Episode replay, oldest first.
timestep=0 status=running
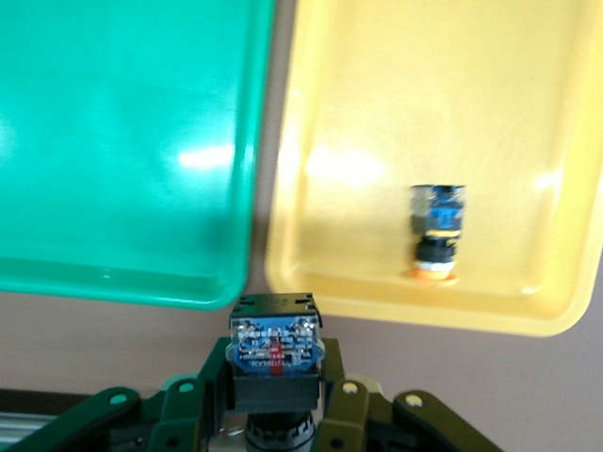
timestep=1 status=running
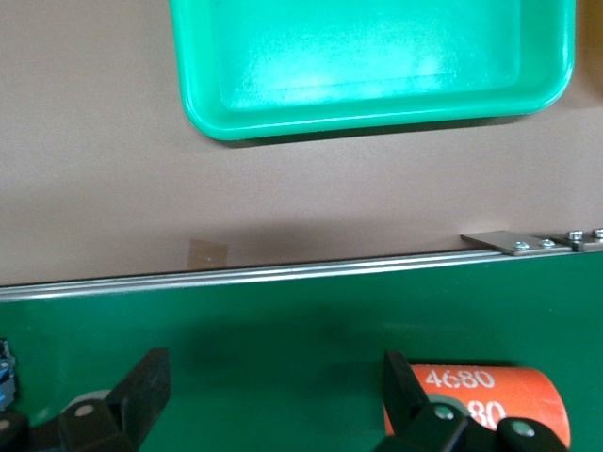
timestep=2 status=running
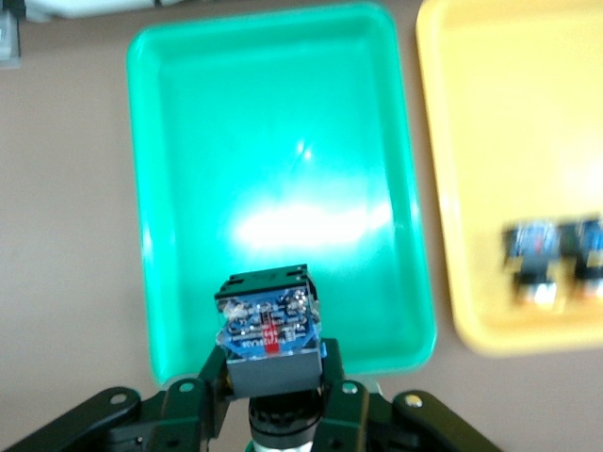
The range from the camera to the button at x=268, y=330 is 132 mm.
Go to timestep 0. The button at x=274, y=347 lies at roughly 127 mm from the camera.
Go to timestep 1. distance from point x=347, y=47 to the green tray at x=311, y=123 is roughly 66 mm
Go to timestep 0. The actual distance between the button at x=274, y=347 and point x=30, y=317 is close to 274 mm.
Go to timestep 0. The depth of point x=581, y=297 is 297 mm.
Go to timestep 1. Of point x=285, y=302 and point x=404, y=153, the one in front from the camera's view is point x=285, y=302.
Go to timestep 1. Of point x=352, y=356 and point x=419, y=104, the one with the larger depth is point x=419, y=104.
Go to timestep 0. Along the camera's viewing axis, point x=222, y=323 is 306 mm out.
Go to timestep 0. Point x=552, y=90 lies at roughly 304 mm from the camera.
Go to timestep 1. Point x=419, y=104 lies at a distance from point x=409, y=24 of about 58 mm.
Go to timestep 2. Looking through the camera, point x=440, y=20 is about 343 mm away.
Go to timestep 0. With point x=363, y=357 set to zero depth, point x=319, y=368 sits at -187 mm.
